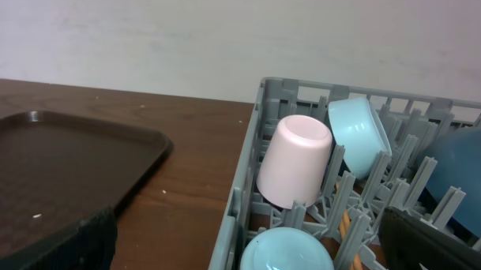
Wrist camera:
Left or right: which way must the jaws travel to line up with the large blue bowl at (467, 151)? right
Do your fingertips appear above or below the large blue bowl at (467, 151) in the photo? below
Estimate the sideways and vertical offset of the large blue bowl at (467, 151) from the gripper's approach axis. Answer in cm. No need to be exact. right: 26 cm / down: 7 cm
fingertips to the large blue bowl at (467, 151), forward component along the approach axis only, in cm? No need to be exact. 19 cm
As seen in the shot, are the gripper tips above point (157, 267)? yes
